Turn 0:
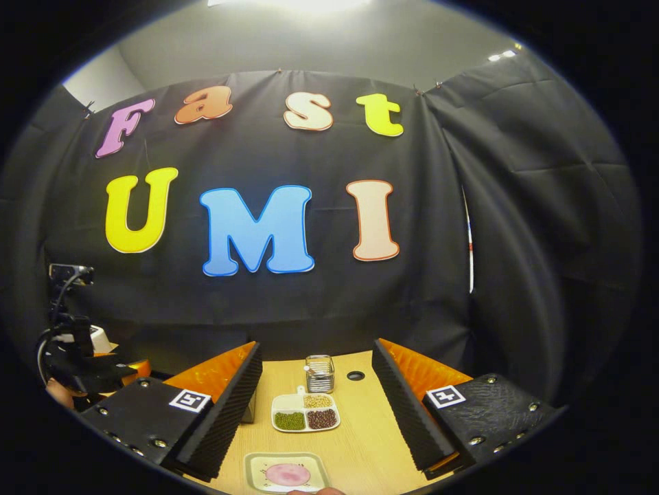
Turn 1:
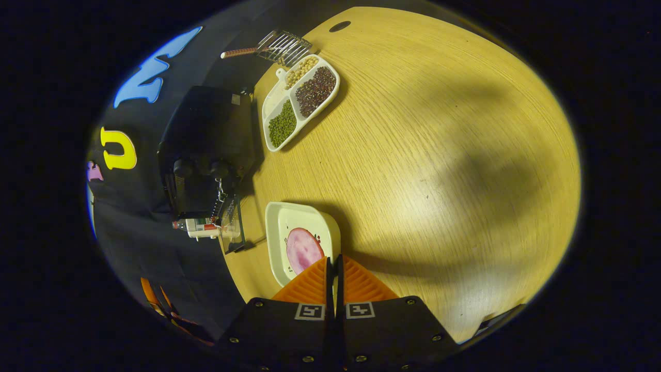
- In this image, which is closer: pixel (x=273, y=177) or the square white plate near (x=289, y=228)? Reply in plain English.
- For pixel (x=273, y=177) versus the square white plate near (x=289, y=228), closer to the camera is the square white plate near (x=289, y=228).
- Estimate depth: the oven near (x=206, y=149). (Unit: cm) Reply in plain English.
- In camera coordinates, the oven near (x=206, y=149) has a depth of 19.6 centimeters.
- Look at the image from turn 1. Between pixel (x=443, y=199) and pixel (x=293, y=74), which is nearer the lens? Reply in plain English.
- Weighing pixel (x=293, y=74) against pixel (x=443, y=199) for camera distance, the nearer is pixel (x=443, y=199).
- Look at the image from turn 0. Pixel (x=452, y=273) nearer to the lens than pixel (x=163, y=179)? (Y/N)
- N
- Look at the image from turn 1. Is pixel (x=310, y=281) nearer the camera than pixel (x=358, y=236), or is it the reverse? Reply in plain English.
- Looking at pixel (x=310, y=281) and pixel (x=358, y=236), the camera sits closer to pixel (x=310, y=281).
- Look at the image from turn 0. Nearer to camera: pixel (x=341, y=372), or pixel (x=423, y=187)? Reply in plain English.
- Checking pixel (x=341, y=372) against pixel (x=423, y=187), the one with less depth is pixel (x=341, y=372).
